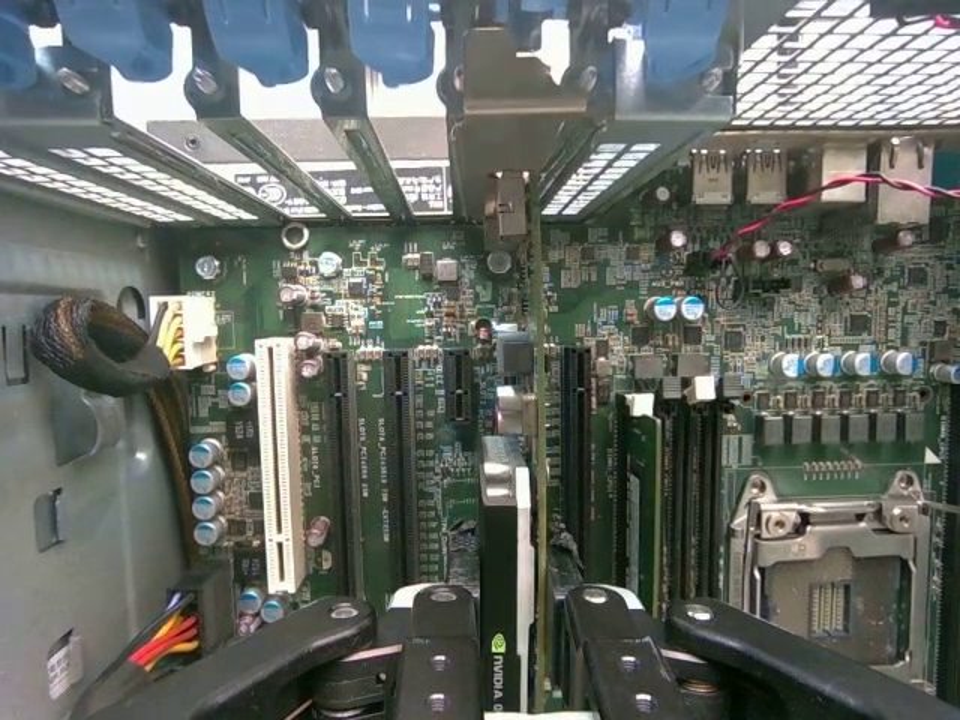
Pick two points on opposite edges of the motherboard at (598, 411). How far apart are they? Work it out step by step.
Physical size ≈ 27.4 cm
Edge pixels: (189, 380), (945, 439)
Apparent size = √((945 − 189)² + (439 − 380)²) = 758 px
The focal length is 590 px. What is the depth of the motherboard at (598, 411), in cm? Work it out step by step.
Depth = focal length × physical size / apparent size = 590 × 27.4 / 758 = 21.3 cm
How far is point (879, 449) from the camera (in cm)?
21.5
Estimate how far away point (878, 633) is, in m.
0.219
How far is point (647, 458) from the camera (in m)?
0.190
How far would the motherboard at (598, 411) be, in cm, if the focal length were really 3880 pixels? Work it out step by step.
Depth = focal length × physical size / apparent size = 3880 × 27.4 / 758 = 140.3 cm
